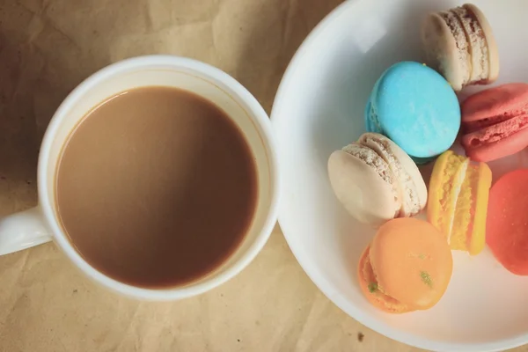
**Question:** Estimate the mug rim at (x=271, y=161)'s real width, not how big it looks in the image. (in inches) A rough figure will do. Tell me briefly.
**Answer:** Something like 3 in.

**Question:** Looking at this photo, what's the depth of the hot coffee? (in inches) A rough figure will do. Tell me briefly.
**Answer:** Close to 13 in.

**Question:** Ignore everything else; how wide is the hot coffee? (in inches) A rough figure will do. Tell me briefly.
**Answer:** My estimate is 3 in.

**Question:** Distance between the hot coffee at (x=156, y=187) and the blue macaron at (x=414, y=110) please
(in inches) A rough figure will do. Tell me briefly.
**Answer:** 4 in

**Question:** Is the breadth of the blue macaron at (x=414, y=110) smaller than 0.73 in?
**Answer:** nope

